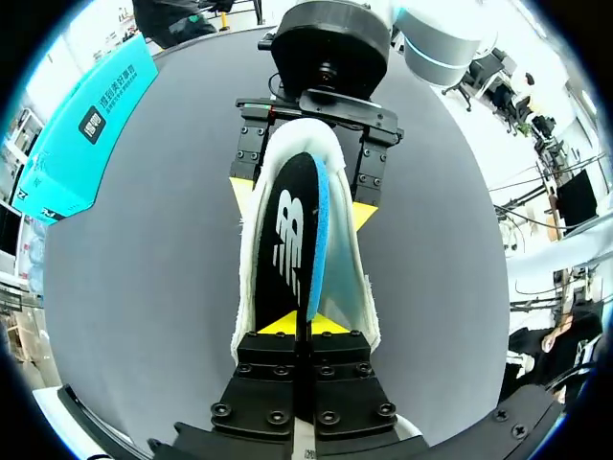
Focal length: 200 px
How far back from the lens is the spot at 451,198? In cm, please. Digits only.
23.3
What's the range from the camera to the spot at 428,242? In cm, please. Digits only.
21.2
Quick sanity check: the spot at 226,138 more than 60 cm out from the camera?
no
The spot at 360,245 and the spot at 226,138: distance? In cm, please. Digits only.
21.5
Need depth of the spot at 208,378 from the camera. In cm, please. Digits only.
15.7
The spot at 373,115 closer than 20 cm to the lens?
yes
